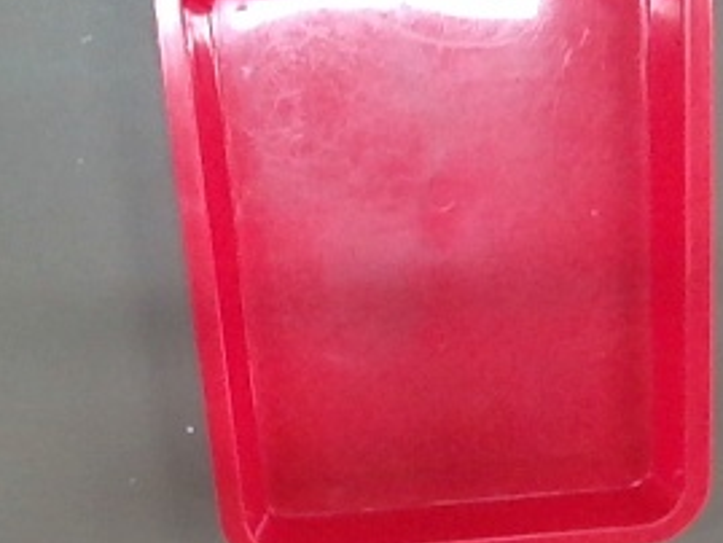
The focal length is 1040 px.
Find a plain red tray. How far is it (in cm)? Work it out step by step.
Position in the image: (444, 259)
Opposite edges: (187, 255), (709, 208)
Size in the image = √((709 - 187)² + (255 - 208)²) = 524 px
Real size ≈ 26.1 cm
Distance from the camera = focal length × real size / size in the image = 1040 × 26.1 / 524 = 51.8 cm
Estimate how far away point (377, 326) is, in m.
0.559
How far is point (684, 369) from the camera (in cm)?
54.4
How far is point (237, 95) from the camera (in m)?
0.527
